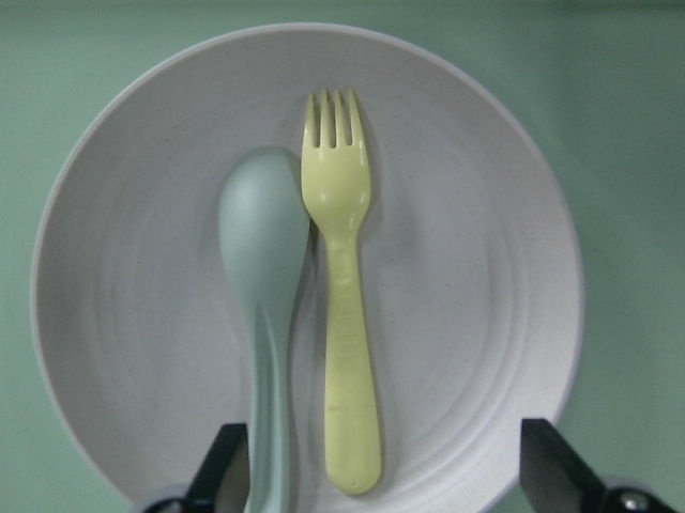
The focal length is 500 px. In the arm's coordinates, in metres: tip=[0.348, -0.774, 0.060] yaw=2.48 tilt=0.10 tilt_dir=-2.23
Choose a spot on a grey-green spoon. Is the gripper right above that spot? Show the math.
Grey-green spoon: pixel (262, 214)
Where the gripper would land: (375, 399)
Error right in the picture ≈ -0.043 m
Error up in the picture ≈ 0.076 m
Picture right, in the arm's axes = (cos(yaw), sin(yaw)) = (cos(2.48), sin(2.48)) = (-0.789, 0.614)
Picture up, in the arm's axes = (-sin(yaw), cos(yaw)) = (-0.614, -0.789)
Move = error right × picture right + error up × picture up = -0.043 × (-0.789, 0.614) + 0.076 × (-0.614, -0.789) = (-0.013, -0.086) m
Target = tip + move = (0.348, -0.774) + (-0.013, -0.086) = (0.335, -0.860) m
Distance to move = √((-0.013)² + (-0.086)²) = 0.087 m
Lined up (within 0.02 m)? 0.087 ≥ 0.02, so no
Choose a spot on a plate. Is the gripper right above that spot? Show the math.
Plate: pixel (469, 261)
Where the gripper would land: (375, 399)
Error right in the picture ≈ 0.040 m
Error up in the picture ≈ 0.055 m
Picture right, in the arm's axes = (cos(yaw), sin(yaw)) = (cos(2.48), sin(2.48)) = (-0.789, 0.614)
Picture up, in the arm's axes = (-sin(yaw), cos(yaw)) = (-0.614, -0.789)
Move = error right × picture right + error up × picture up = 0.040 × (-0.789, 0.614) + 0.055 × (-0.614, -0.789) = (-0.065, -0.019) m
Target = tip + move = (0.348, -0.774) + (-0.065, -0.019) = (0.283, -0.793) m
Distance to move = √((-0.065)² + (-0.019)²) = 0.068 m
Lined up (within 0.02 m)? 0.068 ≥ 0.02, so no
